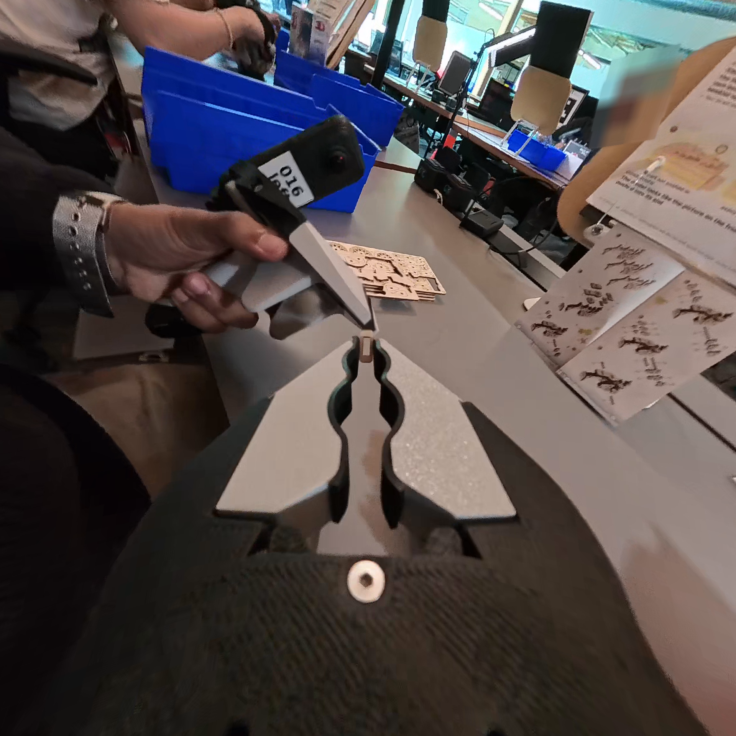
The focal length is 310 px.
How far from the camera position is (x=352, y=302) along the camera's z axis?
0.161 metres

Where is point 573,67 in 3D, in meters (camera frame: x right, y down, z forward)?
(0.984, -1.438, 1.477)

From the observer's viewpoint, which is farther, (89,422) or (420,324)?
(420,324)

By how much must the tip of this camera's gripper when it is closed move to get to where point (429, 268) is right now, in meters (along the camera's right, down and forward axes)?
(0.091, -0.133, 0.306)

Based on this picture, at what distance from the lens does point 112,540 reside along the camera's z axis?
0.174 metres

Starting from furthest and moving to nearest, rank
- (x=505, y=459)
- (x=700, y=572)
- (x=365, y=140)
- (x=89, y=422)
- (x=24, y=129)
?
(x=24, y=129) > (x=365, y=140) > (x=700, y=572) > (x=89, y=422) > (x=505, y=459)

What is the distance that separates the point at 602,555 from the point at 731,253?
1.494ft

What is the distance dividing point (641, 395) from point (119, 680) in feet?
1.498

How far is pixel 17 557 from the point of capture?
12.6cm

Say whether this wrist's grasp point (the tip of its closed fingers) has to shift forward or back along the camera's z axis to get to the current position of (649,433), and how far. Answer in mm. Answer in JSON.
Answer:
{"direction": "forward", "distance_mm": 228}

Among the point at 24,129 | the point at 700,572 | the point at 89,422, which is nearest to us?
the point at 89,422

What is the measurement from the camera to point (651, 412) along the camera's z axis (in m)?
0.416

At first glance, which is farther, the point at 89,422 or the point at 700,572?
the point at 700,572

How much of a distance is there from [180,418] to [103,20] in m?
1.020

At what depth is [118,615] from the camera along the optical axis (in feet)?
0.161

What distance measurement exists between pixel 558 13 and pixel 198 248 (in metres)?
2.197

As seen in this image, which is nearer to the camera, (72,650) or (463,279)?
(72,650)

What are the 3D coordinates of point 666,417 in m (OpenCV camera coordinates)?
(0.404, 0.067, 0.419)

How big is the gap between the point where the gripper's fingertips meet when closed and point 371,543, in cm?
13.5

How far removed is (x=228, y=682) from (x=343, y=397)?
0.230 feet

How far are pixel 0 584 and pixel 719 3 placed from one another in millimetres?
7544

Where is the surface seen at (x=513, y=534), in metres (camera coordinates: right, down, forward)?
(0.028, 0.033, 0.060)

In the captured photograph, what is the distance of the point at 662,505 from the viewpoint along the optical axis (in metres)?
0.306

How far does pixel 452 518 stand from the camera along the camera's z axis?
6.3 centimetres

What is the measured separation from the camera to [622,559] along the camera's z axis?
25.1cm

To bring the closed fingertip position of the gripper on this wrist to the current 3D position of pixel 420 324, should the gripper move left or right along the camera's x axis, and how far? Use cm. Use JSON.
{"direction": "right", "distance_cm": 6.4}

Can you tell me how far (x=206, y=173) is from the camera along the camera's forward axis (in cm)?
39.5
